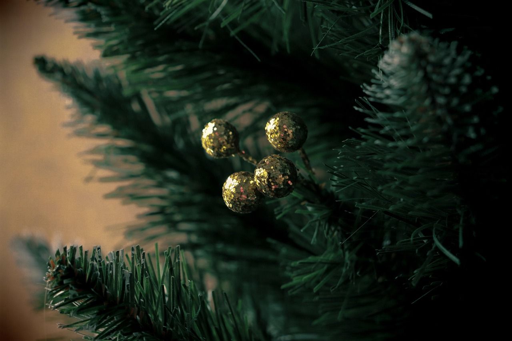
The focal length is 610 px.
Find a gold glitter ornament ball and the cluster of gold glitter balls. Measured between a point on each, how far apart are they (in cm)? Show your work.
Gold glitter ornament ball: pixel (275, 176), depth ≈ 20.3 cm
Cluster of gold glitter balls: pixel (267, 169), depth ≈ 20.4 cm
Offset in the image plane ≈ 0.4 cm
Depth offset = 20.4 − 20.3 = 0.1 cm
Total distance = √(offset in the image plane² + depth offset²) = √(0.4² + 0.1²) = 0.4 cm
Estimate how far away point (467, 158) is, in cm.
17.7
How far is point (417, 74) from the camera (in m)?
0.161
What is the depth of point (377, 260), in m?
0.232
